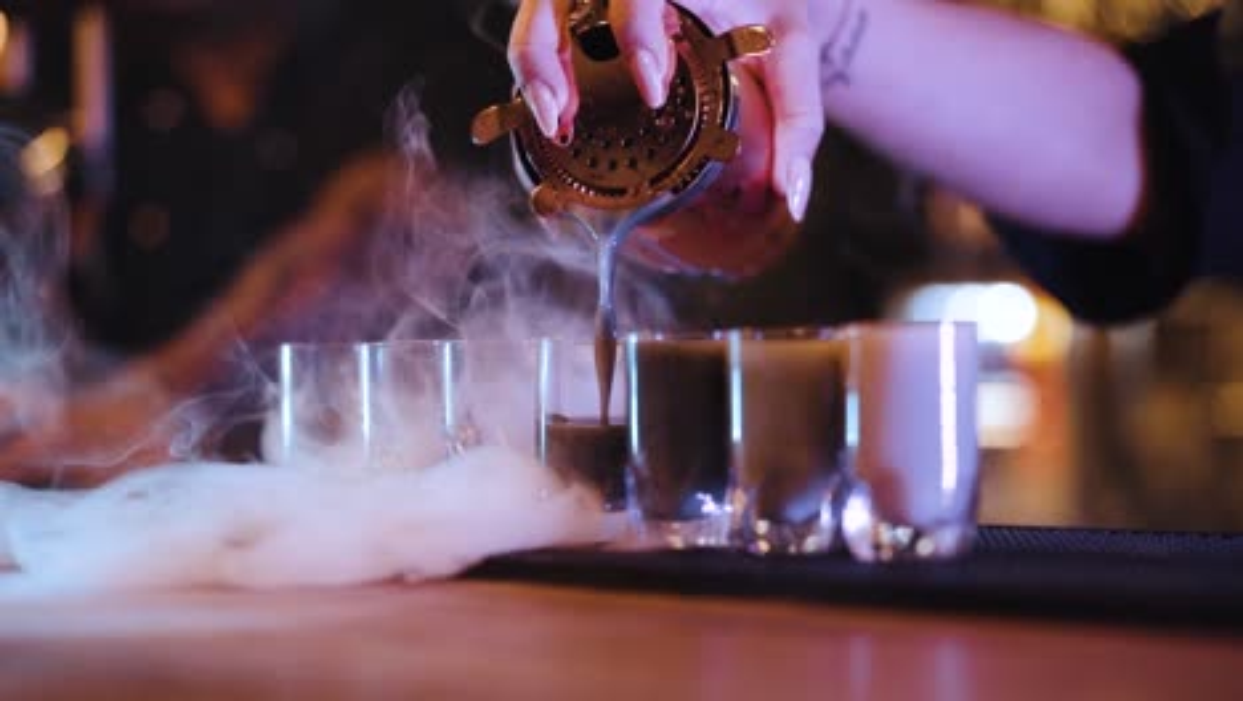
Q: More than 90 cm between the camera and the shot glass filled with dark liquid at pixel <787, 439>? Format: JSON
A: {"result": false}
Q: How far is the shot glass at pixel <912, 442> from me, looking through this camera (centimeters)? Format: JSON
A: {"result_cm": 66.7}
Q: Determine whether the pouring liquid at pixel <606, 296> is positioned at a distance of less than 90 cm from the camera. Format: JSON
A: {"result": true}
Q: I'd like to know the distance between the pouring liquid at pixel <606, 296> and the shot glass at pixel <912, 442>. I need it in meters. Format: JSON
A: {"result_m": 0.106}
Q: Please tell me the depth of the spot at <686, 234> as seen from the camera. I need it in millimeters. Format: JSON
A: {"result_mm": 748}
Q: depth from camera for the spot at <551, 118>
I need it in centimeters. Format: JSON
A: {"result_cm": 68.4}
